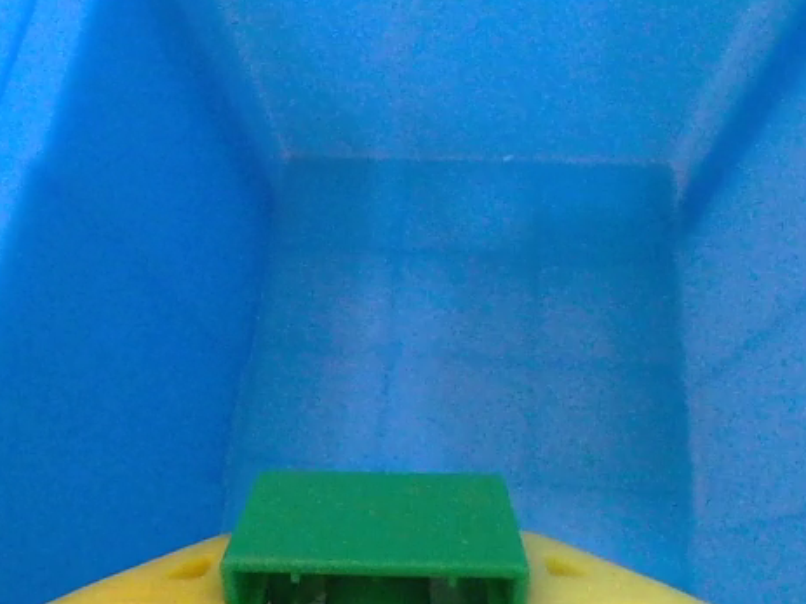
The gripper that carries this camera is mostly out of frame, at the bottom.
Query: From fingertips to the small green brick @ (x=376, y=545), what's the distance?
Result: 0.026 m
